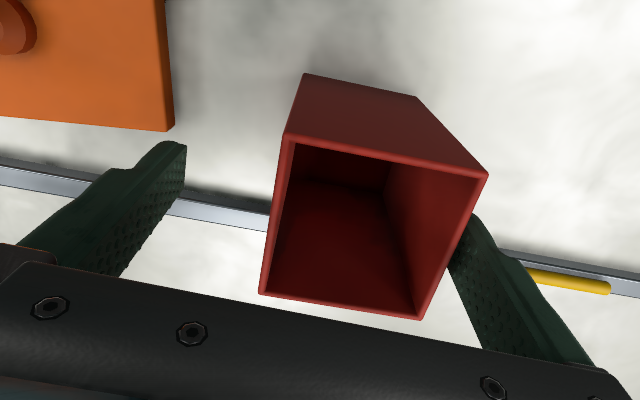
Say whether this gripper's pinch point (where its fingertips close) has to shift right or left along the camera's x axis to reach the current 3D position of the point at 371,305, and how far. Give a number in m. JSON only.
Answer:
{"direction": "right", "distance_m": 0.020}

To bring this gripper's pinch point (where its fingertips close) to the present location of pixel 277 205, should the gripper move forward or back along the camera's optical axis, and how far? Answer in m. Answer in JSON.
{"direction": "back", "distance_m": 0.028}

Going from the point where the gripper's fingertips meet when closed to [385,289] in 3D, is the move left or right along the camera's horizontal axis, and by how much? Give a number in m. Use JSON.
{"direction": "right", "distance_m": 0.028}

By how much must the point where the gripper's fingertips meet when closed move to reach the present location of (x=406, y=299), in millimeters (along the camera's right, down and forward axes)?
(36, 43, 3)

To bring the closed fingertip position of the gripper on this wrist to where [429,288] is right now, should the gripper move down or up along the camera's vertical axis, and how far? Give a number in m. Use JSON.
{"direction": "down", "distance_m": 0.035}

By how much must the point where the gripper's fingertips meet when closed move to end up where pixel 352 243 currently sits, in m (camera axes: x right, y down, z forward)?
(0.016, 0.022, 0.032)

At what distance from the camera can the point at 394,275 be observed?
0.169 metres

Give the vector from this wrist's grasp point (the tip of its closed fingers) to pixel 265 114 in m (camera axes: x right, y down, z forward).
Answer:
(-0.033, -0.051, 0.069)

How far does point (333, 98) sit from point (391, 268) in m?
0.083

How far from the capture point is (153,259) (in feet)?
0.902

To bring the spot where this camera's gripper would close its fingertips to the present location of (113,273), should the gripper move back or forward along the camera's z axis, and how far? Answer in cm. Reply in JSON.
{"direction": "back", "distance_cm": 5.5}

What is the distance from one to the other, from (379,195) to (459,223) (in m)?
0.113

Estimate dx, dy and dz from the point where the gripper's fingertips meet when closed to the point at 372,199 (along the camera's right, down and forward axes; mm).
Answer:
(33, 0, 80)

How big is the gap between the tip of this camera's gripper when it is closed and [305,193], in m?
0.070

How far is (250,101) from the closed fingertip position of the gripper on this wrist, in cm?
9.7

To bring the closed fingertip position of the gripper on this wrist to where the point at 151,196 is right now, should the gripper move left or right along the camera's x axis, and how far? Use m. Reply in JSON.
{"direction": "left", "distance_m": 0.052}

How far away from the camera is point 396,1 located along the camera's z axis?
0.192 meters

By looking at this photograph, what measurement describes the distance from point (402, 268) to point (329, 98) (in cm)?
8.6

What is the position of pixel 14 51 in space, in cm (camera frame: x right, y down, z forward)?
(-15.3, -7.4, 18.4)

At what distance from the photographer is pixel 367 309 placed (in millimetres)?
147
